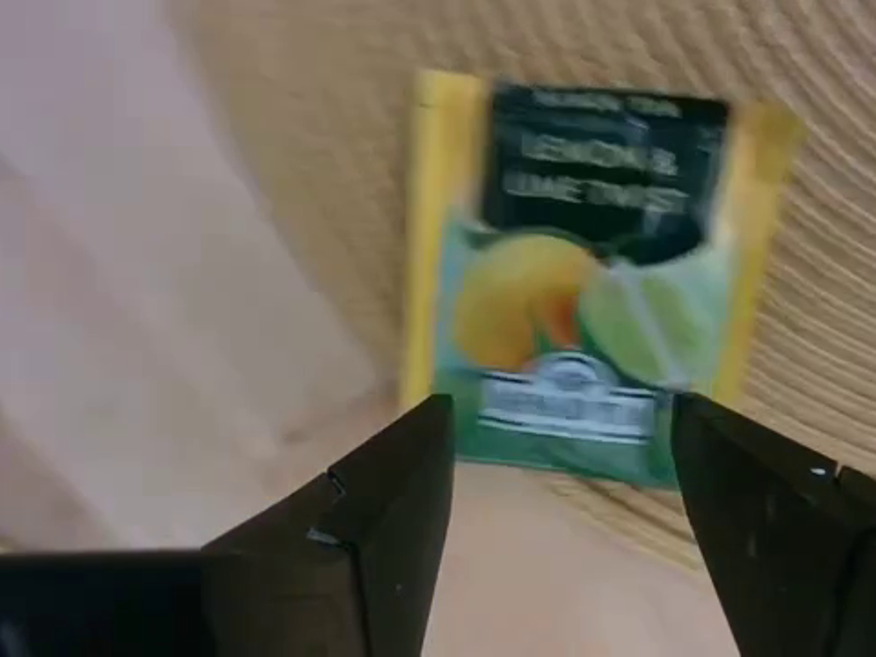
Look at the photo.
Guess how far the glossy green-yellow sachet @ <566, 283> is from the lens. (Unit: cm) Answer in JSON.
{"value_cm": 11.1}
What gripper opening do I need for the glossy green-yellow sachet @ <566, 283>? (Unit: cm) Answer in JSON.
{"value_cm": 6.6}
